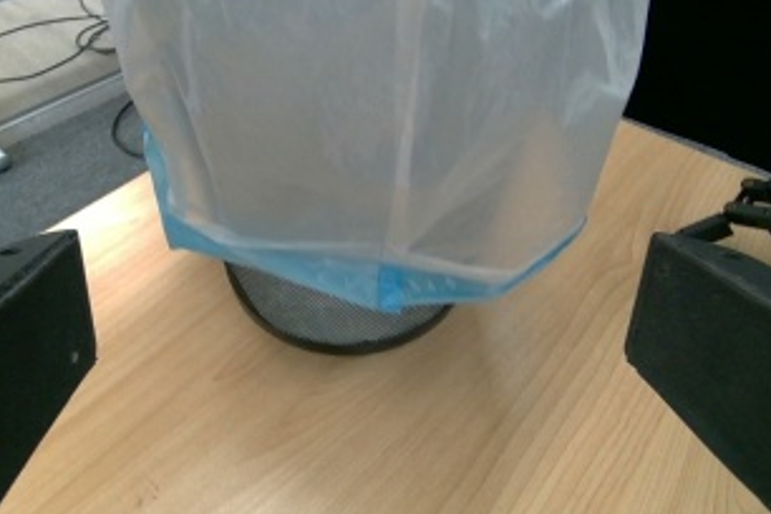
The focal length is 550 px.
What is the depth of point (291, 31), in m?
0.175
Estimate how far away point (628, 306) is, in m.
0.408
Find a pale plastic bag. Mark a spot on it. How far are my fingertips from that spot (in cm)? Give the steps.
Where the fingertips would meet: at (373, 267), depth ≈ 11.2 cm
Pale plastic bag: at (381, 94), depth ≈ 18.7 cm
Forward = object depth - fingertip depth = 18.7 - 11.2 = 7.5 cm
Right of the fingertips ≈ 0.9 cm
Down from the fingertips ≈ -5.8 cm
Total distance = √(forward² + right² + down²) = √(7.5² + 0.9² + (-5.8)²) = 9.5 cm
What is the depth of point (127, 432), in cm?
34.1
